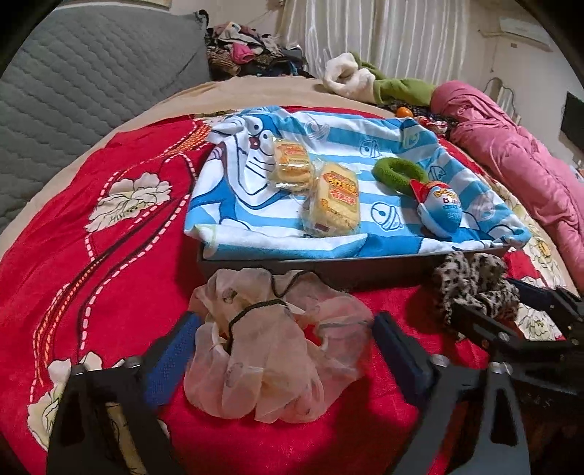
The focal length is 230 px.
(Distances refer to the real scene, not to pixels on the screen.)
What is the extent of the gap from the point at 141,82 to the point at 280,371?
999 millimetres

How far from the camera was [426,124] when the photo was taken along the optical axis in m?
0.57

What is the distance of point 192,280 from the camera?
0.14 metres

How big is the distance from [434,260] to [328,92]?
0.98 m

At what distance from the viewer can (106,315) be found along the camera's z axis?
0.357 feet

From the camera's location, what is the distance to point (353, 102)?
2.285ft

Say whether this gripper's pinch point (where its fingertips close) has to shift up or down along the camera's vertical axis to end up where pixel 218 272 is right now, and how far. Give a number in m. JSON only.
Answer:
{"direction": "up", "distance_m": 0.024}

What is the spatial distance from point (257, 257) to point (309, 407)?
7.8 centimetres

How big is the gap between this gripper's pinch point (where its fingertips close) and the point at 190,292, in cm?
6.5

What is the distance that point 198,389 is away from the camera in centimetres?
7.8

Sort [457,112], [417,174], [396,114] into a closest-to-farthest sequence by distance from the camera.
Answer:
[417,174] → [457,112] → [396,114]

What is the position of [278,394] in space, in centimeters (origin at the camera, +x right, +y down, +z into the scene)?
(-0.4, 5.7, 7.6)

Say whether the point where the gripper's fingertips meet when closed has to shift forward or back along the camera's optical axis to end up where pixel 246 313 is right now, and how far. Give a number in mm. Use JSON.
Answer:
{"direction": "back", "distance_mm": 37}

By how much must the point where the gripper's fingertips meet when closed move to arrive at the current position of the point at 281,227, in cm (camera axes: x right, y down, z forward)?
(-0.5, -5.3, 4.5)

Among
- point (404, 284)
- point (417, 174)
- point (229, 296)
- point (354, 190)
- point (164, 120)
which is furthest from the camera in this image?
point (164, 120)

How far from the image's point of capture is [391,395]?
99mm

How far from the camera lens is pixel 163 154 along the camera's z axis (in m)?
0.26

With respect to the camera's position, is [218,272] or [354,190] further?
[354,190]

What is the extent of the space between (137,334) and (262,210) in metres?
0.14

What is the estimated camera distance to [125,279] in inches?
5.14

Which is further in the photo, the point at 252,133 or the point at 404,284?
the point at 252,133

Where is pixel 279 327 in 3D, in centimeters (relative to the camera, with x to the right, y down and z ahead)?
(-0.4, 3.1, 8.8)

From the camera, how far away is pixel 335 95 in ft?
2.56

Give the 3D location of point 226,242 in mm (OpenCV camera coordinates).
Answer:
(-31, -4, 109)

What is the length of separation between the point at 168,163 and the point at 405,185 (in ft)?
0.90

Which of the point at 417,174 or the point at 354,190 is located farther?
the point at 417,174

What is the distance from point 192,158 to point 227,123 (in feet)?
0.20
